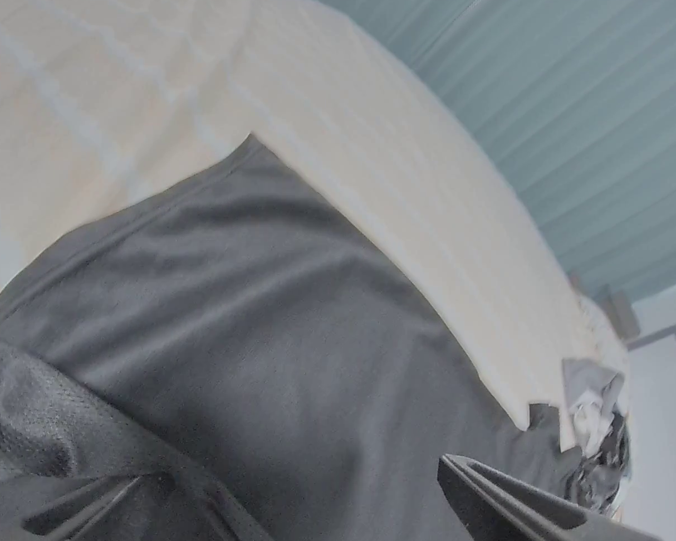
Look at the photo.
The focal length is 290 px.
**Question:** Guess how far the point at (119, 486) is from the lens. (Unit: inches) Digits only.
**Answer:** 2

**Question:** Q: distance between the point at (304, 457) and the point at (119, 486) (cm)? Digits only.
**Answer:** 8

